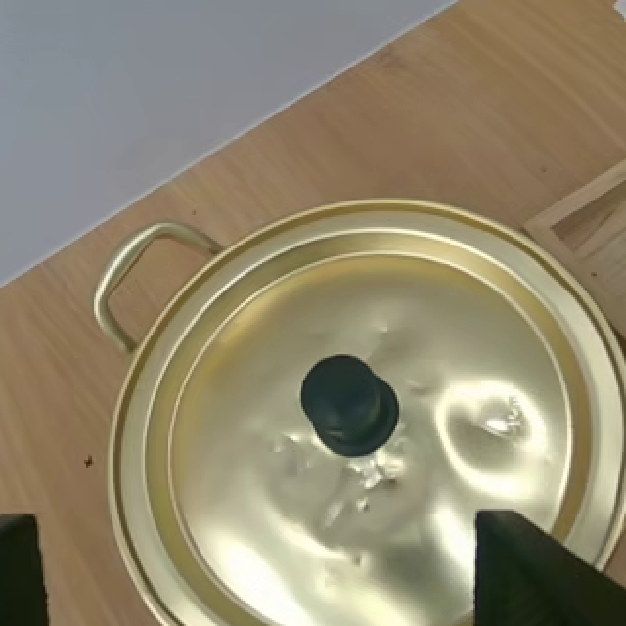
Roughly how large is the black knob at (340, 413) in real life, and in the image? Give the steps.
Real size ≈ 2.5 cm
Opposite edges: (318, 436), (379, 375)
Size in the image = sqrt((379 - 318)^2 + (436 - 375)^2) = 86 px
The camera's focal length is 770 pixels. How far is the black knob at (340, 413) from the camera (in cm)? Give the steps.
Distance from the camera = focal length * real size / size in the image = 770 * 2.5 / 86 = 22.4 cm
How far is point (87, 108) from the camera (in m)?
0.341
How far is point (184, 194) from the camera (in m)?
0.394
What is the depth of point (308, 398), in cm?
22.3
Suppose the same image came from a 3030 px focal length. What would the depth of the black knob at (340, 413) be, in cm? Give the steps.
Distance from the camera = focal length * real size / size in the image = 3030 * 2.5 / 86 = 88.1 cm
